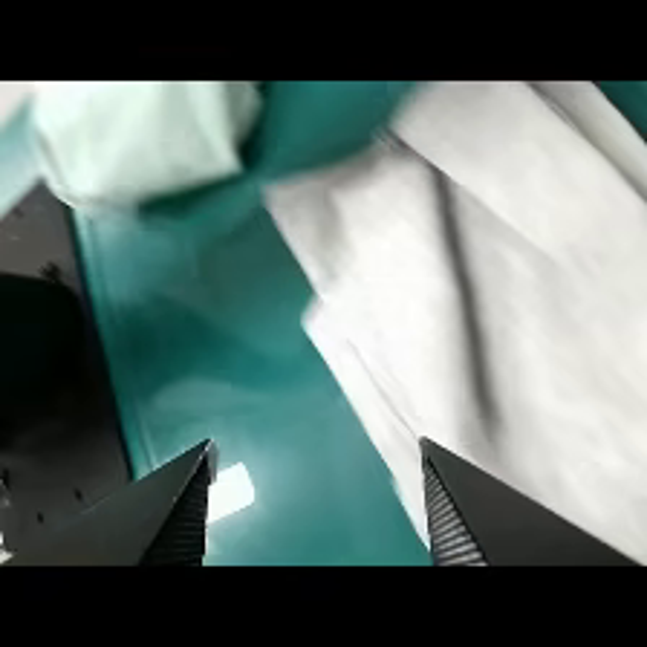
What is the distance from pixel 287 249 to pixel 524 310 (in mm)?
147

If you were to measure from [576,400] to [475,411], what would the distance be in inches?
1.70

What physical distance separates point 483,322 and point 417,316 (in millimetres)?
31

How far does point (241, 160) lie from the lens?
1.374 feet

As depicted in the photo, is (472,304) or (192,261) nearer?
(472,304)

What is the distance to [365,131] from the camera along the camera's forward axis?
1.184ft

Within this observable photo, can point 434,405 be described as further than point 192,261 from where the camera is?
No

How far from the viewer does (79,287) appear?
0.521 metres

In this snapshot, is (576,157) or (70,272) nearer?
(576,157)

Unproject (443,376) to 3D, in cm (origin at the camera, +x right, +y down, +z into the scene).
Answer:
(7.6, 0.8, 31.0)

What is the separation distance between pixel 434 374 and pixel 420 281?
0.151 feet

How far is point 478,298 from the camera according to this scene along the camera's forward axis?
31.1cm

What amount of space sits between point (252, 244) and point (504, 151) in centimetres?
16.1

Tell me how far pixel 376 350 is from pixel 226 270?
13.1cm

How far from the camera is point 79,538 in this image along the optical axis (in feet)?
0.371

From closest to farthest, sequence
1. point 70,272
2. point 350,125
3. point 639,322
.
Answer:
point 639,322 < point 350,125 < point 70,272

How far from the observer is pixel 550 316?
0.290m

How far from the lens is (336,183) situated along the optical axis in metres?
0.365

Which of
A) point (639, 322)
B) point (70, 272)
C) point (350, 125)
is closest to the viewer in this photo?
point (639, 322)

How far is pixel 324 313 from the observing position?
36.0 cm

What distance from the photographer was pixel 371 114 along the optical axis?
35.9cm

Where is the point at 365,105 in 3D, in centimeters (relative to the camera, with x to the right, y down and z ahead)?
(4.6, -13.9, 36.2)

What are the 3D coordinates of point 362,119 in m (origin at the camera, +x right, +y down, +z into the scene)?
(0.045, -0.131, 0.363)
